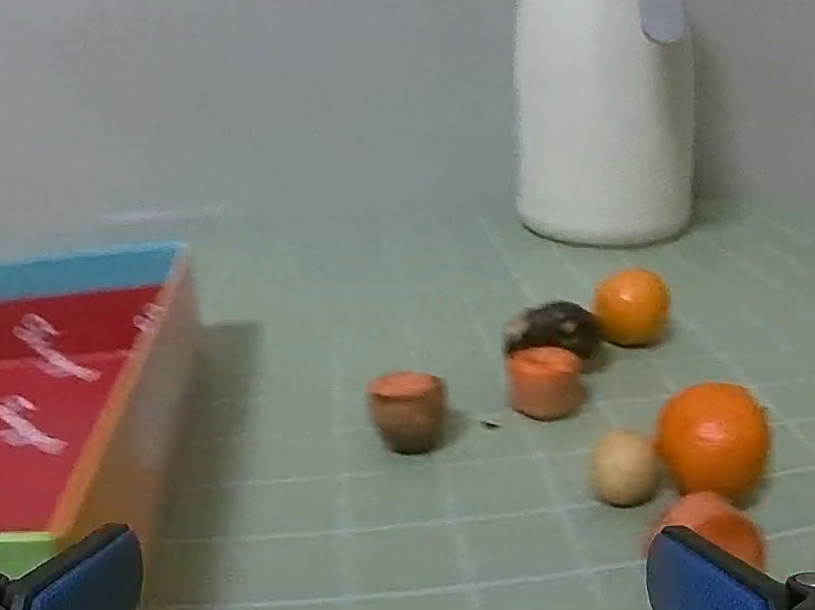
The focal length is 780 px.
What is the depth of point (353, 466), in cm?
28.8
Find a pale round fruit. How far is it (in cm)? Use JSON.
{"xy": [624, 467], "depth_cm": 24.4}
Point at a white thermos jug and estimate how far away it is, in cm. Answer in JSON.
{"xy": [606, 65], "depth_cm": 44.8}
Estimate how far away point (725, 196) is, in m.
0.612
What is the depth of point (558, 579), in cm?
22.4
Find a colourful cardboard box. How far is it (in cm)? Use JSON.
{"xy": [129, 397], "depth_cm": 22.9}
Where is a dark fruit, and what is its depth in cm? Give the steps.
Location: (551, 327)
Edges: (507, 327), (600, 331)
Span in the image = √((600 − 507)² + (331 − 327)²) = 93 px
Real span ≈ 4.1 cm
Depth = focal length × real span ÷ span in the image = 780 × 4.1 ÷ 93 = 34.4 cm
